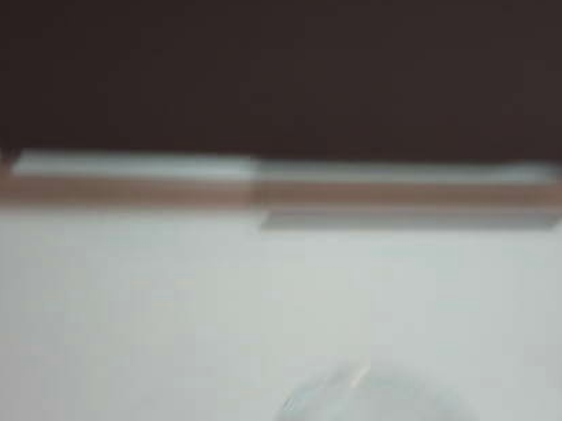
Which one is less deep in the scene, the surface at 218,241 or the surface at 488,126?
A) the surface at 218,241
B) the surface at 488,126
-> A
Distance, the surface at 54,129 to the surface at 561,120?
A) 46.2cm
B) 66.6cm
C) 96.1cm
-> B
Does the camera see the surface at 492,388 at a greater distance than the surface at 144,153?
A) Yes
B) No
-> B
